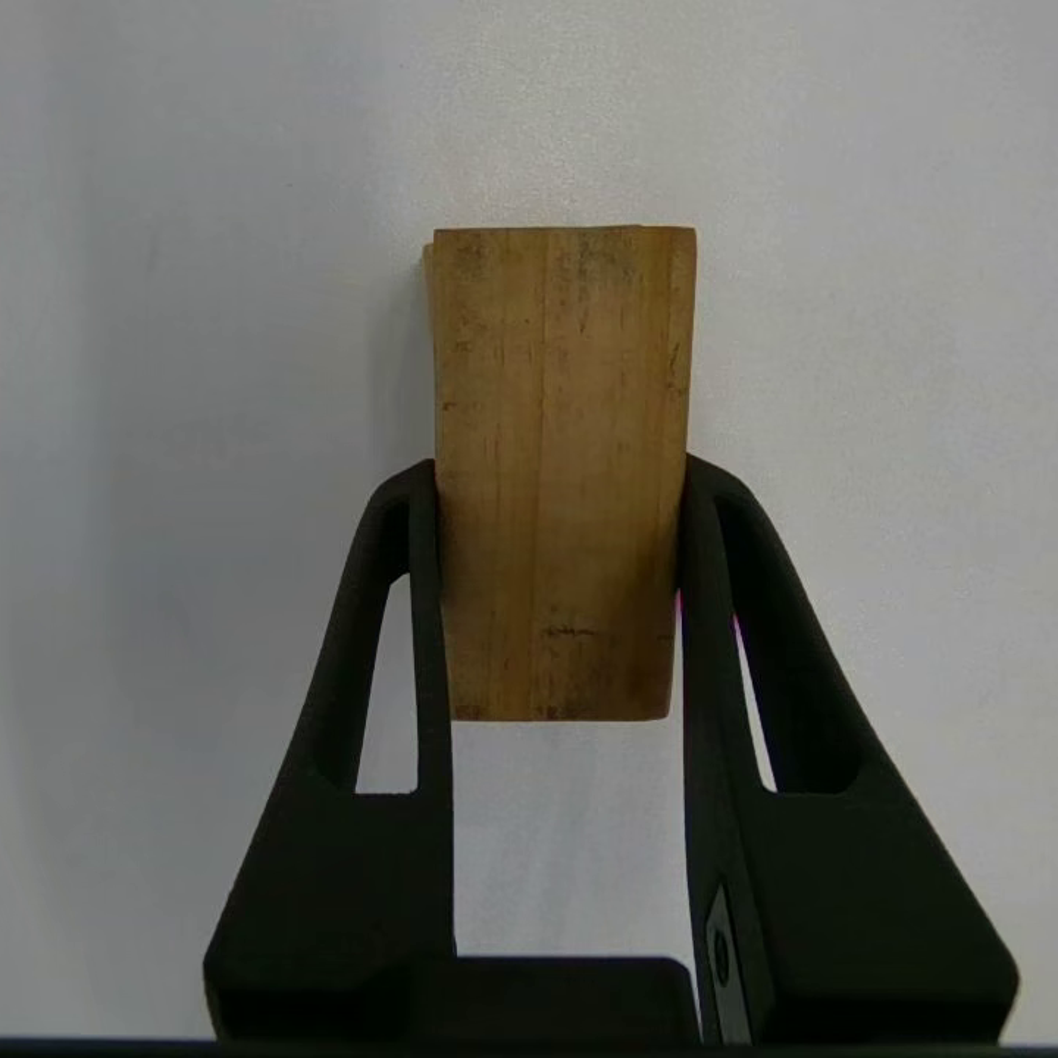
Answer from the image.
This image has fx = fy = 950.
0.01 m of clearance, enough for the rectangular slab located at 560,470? No.
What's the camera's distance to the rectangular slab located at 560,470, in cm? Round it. Roughly 11 cm.
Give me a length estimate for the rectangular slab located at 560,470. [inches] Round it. Roughly 2 in.
